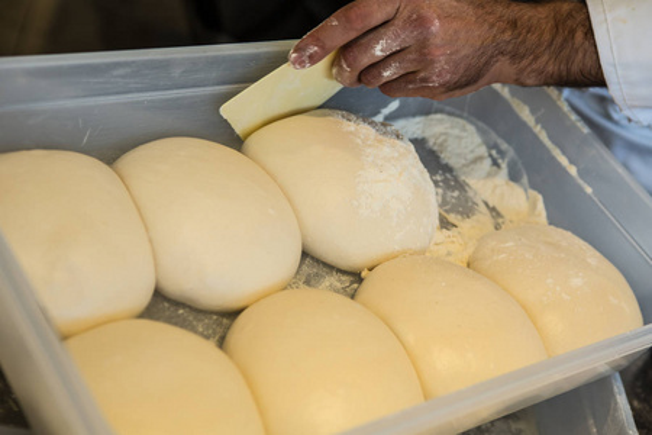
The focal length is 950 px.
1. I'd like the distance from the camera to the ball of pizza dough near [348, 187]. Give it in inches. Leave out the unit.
25.3
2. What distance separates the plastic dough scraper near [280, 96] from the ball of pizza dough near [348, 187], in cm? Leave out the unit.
8.2
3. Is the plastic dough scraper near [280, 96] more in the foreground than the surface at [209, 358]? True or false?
false
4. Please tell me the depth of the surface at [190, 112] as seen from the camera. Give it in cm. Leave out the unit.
66.1
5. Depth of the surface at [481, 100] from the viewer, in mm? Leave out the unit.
790
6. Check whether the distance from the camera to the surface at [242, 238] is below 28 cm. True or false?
false
